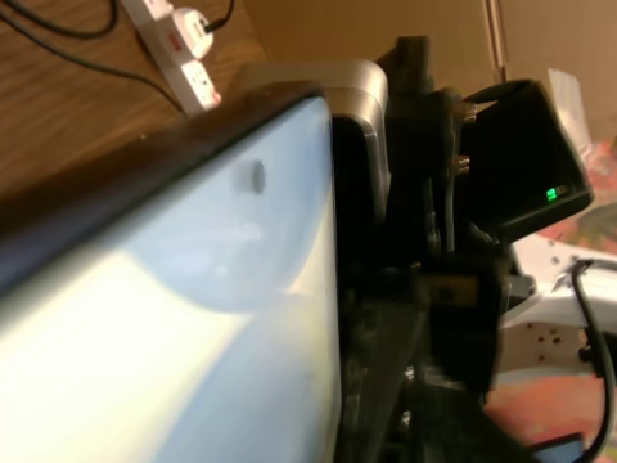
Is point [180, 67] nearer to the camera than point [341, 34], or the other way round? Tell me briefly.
Measured from the camera, the closer of point [341, 34] and point [180, 67] is point [180, 67].
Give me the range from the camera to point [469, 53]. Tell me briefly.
The distance from the camera to point [469, 53] is 78.4 cm.
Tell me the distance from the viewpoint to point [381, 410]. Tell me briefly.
The depth of point [381, 410] is 10.6 cm.
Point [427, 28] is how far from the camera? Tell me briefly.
Point [427, 28] is at a depth of 77.1 cm.
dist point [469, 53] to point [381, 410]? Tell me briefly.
The direct distance between point [469, 53] and point [381, 410] works out to 83.8 cm.
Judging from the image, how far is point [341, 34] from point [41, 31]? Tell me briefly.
The segment joining point [341, 34] and point [41, 31] has a length of 58.0 cm.
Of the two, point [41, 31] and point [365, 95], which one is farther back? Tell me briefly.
Ranking point [41, 31] and point [365, 95] by depth, the farther comes out as point [41, 31].
